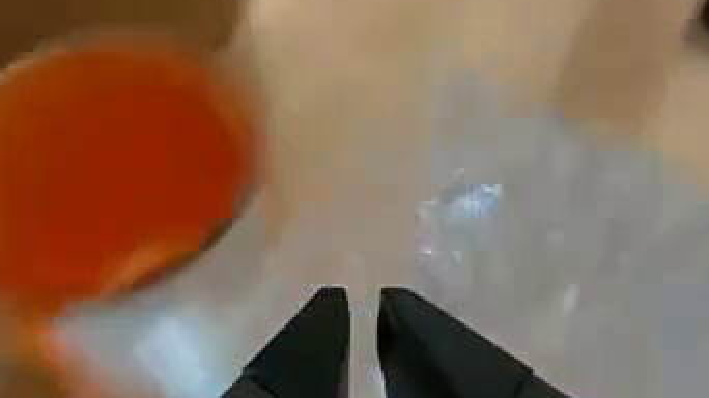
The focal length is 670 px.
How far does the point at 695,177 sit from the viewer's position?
0.970ft

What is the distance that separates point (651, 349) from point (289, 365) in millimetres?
213

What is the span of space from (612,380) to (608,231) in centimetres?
6.2

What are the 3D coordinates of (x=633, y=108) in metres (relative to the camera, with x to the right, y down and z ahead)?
(0.127, -0.041, 0.316)

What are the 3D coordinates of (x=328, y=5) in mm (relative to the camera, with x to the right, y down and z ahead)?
(-14, -102, 353)

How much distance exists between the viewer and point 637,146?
0.998 ft

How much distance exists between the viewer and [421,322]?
0.091 meters

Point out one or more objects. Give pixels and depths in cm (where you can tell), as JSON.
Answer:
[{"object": "orange mug", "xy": [83, 175]}, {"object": "bubble wrap", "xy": [450, 214], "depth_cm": 27.7}]

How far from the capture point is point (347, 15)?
34.9cm

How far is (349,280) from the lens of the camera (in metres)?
0.258

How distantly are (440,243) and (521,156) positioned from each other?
0.059 metres

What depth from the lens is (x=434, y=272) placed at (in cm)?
26.2

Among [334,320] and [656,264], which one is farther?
[656,264]

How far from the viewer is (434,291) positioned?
0.847 feet

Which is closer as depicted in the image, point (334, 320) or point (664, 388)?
point (334, 320)

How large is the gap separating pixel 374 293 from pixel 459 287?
0.033 m

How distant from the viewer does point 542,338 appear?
0.253 m
